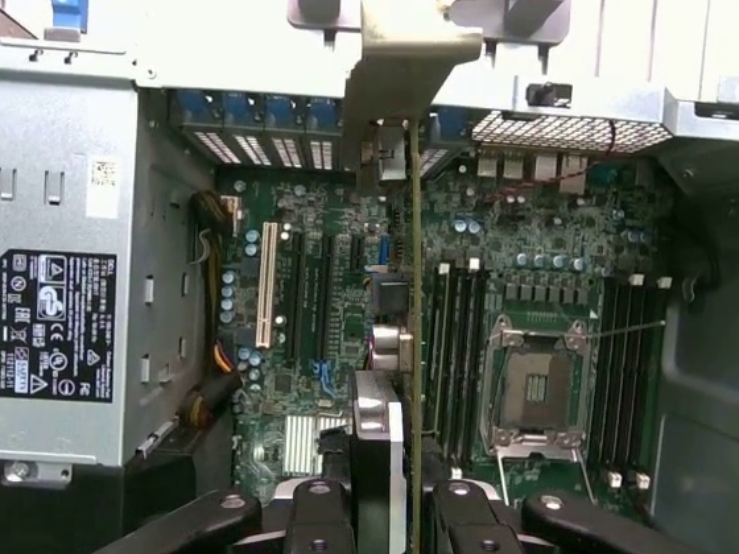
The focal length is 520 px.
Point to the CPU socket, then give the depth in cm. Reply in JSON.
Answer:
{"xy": [533, 392], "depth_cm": 37.9}

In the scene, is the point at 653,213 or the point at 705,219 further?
the point at 653,213

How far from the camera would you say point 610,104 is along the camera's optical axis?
0.740 ft

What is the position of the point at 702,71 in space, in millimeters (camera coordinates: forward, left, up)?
(404, -251, 155)

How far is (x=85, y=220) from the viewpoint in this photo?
0.21 metres

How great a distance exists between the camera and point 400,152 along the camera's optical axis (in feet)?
0.42

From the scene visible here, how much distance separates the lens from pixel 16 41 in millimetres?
212

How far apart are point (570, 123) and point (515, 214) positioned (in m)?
0.09

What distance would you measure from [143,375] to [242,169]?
0.17 m

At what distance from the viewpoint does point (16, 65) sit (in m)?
0.21

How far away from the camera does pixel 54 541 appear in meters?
0.22

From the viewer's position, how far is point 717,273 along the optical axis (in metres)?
0.34

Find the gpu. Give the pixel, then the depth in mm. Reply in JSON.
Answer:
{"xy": [382, 497], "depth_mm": 117}

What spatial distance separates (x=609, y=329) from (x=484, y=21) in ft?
0.79

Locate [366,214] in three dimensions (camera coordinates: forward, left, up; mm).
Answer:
(369, 3, 44)

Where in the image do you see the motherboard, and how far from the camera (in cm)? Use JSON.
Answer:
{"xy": [322, 327], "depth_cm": 36.2}

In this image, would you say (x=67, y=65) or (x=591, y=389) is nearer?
(x=67, y=65)

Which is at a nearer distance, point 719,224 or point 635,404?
point 719,224

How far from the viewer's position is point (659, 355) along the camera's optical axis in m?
0.39

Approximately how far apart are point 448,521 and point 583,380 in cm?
32.2
